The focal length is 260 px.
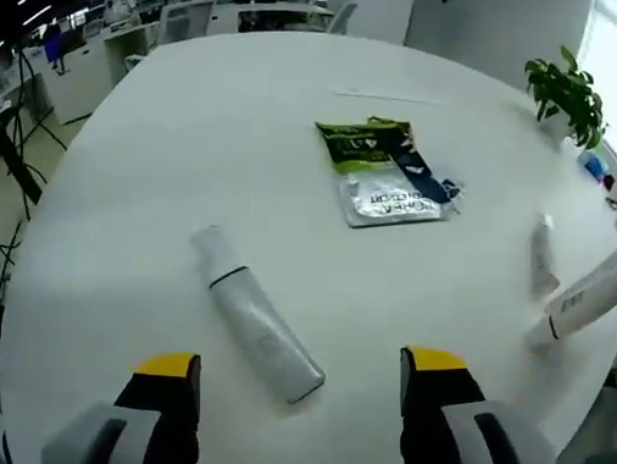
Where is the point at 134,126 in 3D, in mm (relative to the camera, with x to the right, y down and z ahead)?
(-249, -155, 291)

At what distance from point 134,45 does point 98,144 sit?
2.182 m

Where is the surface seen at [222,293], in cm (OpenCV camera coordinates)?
(-5.1, 3.6, 14.4)

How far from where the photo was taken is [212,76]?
0.402 m

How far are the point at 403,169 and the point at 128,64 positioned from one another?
72.67 inches

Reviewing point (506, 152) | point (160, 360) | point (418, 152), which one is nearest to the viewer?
point (160, 360)

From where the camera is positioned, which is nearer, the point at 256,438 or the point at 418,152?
the point at 256,438

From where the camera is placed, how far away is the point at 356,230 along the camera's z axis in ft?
0.711

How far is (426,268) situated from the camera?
202 mm

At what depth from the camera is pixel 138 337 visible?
14.3cm

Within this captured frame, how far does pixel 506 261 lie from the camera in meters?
0.215

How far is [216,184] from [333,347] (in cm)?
17.5

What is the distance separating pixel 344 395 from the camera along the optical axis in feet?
0.459

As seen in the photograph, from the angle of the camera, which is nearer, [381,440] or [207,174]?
[381,440]

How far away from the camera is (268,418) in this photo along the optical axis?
12.7 centimetres

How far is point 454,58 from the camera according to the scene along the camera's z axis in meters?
2.187

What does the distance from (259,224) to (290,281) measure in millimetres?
57
